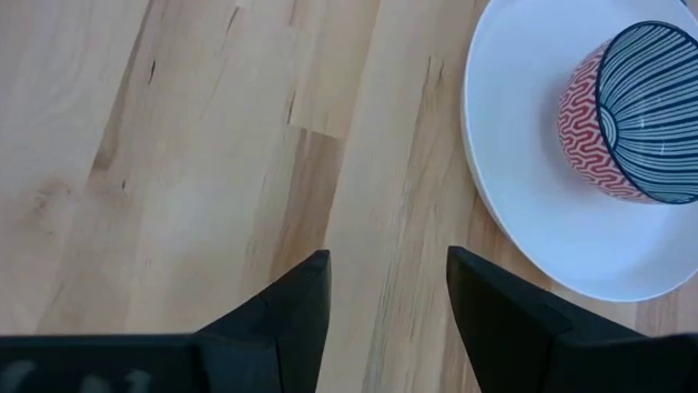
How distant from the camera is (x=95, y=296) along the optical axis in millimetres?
185

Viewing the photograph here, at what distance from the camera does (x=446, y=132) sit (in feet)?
0.828

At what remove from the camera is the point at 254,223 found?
210 mm

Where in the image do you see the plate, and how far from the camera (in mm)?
[528,209], 260 mm

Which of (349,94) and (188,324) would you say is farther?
(349,94)

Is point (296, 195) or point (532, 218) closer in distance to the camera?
point (296, 195)

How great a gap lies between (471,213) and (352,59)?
13.3 centimetres

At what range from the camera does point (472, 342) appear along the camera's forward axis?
8.8 cm

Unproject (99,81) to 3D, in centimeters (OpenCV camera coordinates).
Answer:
(-13.6, -6.2, 19.6)

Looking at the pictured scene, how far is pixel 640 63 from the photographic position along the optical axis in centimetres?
25.6

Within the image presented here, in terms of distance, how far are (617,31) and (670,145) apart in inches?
4.48

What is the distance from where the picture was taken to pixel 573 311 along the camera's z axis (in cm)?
6.5

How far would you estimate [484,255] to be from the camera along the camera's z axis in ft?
0.821

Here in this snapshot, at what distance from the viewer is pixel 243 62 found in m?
0.219

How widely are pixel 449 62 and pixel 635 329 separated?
0.257 meters

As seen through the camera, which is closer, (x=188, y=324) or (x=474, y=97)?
(x=188, y=324)

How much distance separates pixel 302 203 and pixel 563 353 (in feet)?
0.580

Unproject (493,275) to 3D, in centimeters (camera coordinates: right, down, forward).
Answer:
(3.4, 1.9, 8.4)
